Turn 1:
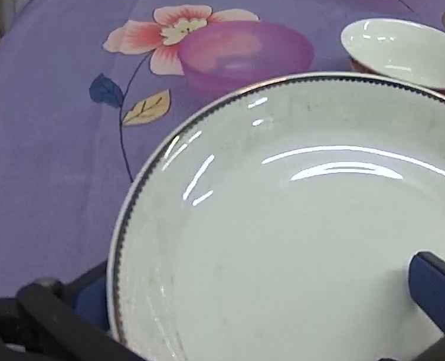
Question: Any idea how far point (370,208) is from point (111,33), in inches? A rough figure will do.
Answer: 14 inches

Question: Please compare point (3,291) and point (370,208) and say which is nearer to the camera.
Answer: point (370,208)

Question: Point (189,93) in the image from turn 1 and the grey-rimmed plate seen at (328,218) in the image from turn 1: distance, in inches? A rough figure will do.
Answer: 8 inches

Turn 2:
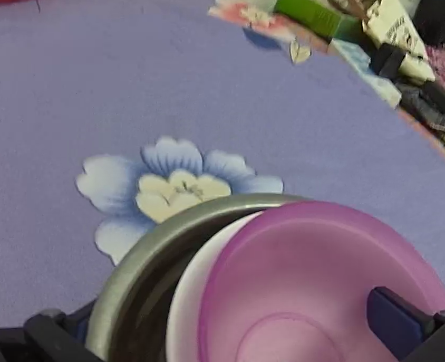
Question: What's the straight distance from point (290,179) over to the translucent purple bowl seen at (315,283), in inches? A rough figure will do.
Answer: 7 inches

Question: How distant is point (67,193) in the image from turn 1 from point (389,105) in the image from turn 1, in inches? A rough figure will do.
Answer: 8 inches

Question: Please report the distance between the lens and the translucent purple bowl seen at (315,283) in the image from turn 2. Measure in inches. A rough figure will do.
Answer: 6 inches

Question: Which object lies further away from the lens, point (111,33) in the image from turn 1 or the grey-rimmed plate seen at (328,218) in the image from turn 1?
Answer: point (111,33) in the image from turn 1

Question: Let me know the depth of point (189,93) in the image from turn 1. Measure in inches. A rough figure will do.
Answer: 14 inches

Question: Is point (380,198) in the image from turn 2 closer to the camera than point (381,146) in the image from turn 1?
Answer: no

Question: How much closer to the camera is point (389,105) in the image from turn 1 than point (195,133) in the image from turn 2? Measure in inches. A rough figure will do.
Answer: 6 inches

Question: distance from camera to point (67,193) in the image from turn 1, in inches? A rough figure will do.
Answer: 11 inches

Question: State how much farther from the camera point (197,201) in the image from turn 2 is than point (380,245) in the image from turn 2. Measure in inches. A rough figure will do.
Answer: 5 inches

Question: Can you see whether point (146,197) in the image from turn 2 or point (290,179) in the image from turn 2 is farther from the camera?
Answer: point (290,179) in the image from turn 2

